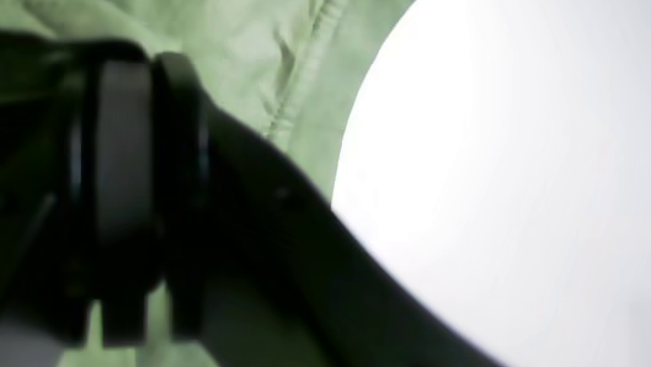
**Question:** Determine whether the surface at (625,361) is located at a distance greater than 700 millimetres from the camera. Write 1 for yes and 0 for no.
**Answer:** 0

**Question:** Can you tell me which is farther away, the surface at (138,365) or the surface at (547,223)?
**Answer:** the surface at (547,223)

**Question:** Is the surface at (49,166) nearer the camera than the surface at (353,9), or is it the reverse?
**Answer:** the surface at (49,166)

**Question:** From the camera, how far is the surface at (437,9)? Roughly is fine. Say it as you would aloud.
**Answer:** two hundred seventy-one millimetres

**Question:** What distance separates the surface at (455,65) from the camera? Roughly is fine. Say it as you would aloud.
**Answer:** two hundred seventy-seven millimetres

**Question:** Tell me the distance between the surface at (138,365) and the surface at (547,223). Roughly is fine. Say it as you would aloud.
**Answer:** one hundred ninety-one millimetres

